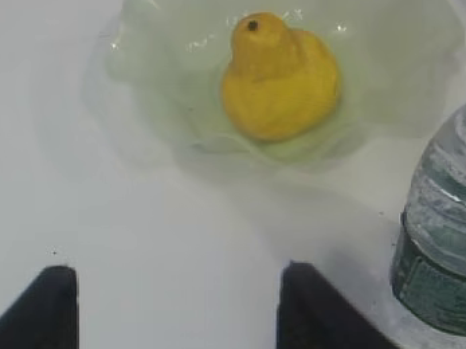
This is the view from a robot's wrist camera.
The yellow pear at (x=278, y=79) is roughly 7.1 centimetres across.
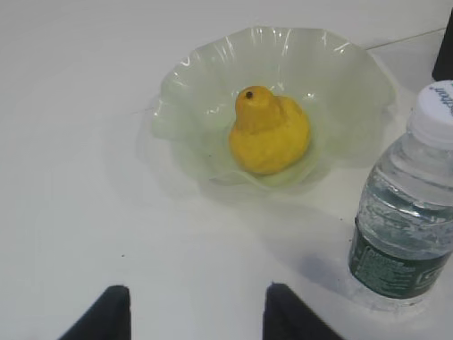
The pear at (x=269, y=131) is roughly 6.9 centimetres across.
